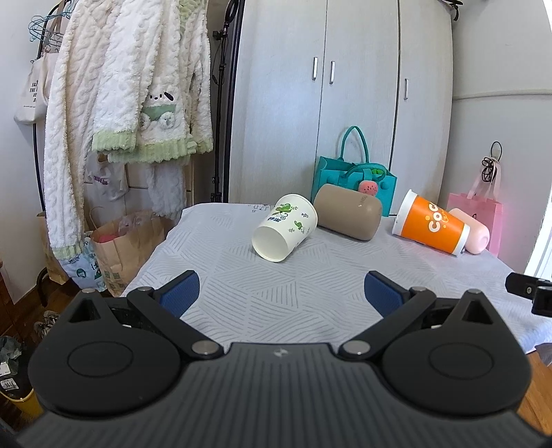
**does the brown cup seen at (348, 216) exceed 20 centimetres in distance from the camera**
yes

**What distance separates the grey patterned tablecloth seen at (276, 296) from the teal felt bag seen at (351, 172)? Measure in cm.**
66.9 centimetres

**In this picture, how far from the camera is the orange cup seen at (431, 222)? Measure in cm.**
38.4 centimetres

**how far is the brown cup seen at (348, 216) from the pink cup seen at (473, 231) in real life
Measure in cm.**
25.1 centimetres

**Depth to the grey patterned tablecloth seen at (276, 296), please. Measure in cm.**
25.7 centimetres

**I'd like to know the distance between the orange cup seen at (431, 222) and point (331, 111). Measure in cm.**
72.0 centimetres

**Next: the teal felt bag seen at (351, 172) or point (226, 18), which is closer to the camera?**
the teal felt bag seen at (351, 172)

